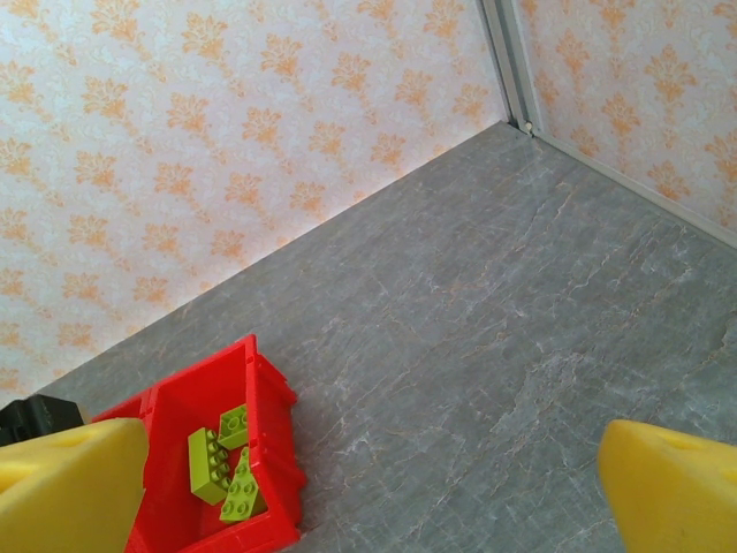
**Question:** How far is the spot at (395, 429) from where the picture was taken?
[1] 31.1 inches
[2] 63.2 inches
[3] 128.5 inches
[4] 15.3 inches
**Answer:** 4

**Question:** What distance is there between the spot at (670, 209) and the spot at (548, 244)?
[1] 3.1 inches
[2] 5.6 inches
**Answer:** 2

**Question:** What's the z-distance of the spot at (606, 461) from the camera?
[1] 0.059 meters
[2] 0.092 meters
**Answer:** 2

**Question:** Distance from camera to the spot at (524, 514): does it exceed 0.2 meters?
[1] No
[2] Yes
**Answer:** 2

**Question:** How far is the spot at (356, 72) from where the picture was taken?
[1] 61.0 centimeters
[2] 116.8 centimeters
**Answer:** 1

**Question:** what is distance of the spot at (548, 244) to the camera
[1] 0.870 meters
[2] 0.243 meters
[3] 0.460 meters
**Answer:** 3

